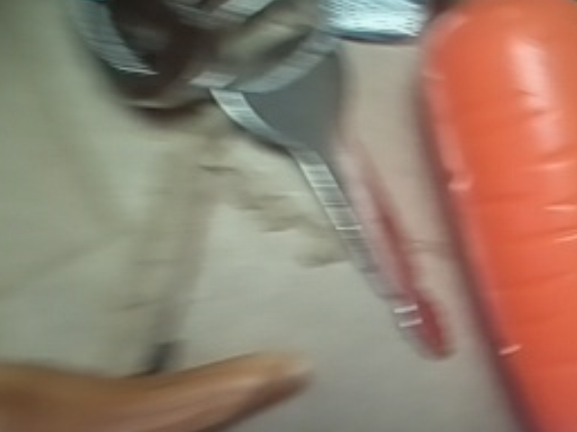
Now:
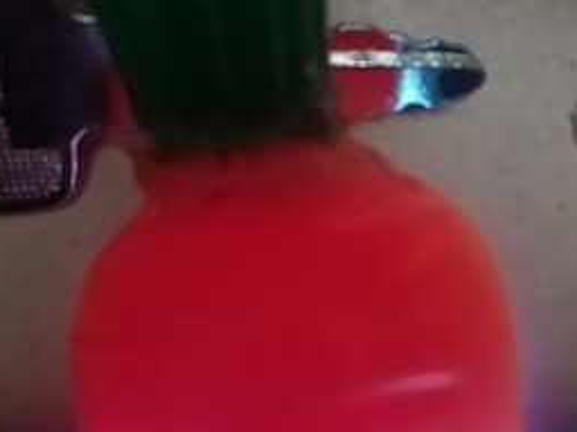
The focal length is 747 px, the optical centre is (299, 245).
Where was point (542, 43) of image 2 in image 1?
out of view
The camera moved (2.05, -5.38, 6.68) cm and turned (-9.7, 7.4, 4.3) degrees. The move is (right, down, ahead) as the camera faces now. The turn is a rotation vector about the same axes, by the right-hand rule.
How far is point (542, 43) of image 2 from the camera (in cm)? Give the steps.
Same point in image 1: out of view, so can't triangulate
Depth by eye: about 5.5 cm
